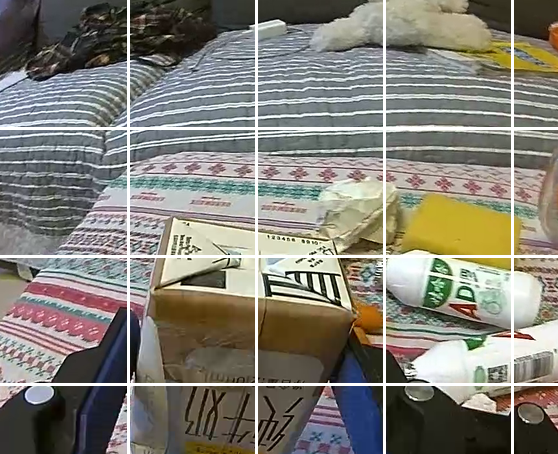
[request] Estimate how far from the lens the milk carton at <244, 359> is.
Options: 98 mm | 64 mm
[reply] 98 mm
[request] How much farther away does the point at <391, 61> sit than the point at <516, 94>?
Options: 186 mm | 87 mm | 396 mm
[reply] 87 mm
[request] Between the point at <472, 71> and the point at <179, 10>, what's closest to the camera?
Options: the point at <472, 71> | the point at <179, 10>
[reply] the point at <472, 71>
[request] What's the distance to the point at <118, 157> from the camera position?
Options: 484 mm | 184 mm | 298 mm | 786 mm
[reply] 484 mm
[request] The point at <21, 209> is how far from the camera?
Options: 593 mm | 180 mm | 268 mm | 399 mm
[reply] 593 mm
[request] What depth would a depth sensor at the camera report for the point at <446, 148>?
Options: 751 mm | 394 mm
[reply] 394 mm
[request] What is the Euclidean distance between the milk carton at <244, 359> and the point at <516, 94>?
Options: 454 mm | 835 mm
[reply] 454 mm
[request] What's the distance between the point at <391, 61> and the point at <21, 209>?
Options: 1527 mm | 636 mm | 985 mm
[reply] 636 mm
